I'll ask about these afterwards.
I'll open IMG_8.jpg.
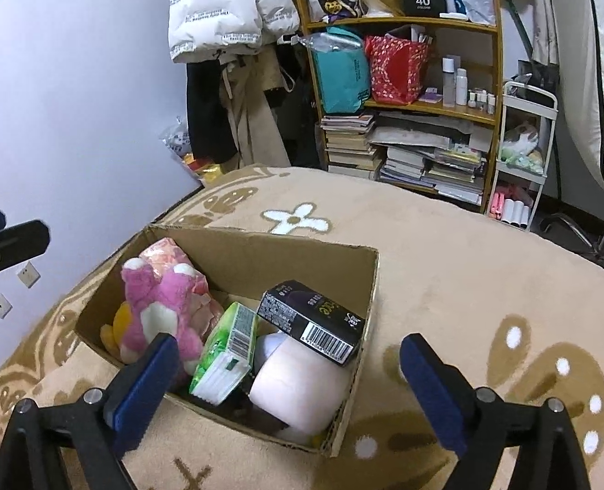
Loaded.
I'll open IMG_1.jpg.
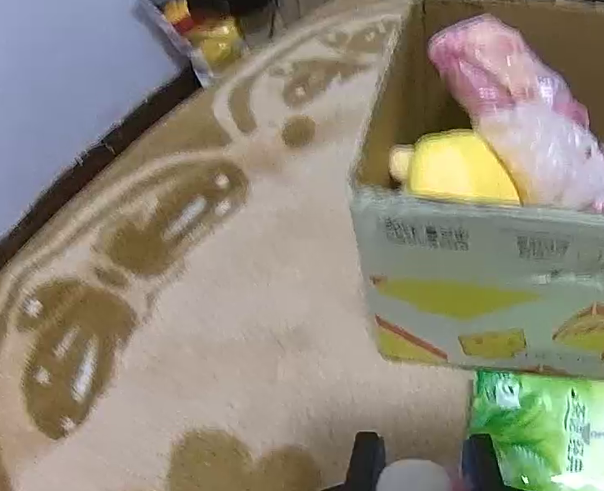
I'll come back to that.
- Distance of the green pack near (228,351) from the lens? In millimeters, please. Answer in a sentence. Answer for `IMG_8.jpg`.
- As far as I can tell, the green pack near (228,351) is 174mm from the camera.
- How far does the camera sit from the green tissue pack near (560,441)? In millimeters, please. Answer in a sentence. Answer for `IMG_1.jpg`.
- Relative to the camera, the green tissue pack near (560,441) sits at a depth of 164mm.
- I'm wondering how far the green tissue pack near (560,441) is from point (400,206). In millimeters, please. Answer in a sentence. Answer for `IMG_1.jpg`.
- The 3D distance between point (400,206) and the green tissue pack near (560,441) comes to 109mm.
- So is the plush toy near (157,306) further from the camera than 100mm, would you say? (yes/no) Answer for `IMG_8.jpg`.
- yes
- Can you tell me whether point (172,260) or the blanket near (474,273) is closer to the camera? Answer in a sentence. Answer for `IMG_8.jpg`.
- Between point (172,260) and the blanket near (474,273), the one more in the foreground is point (172,260).
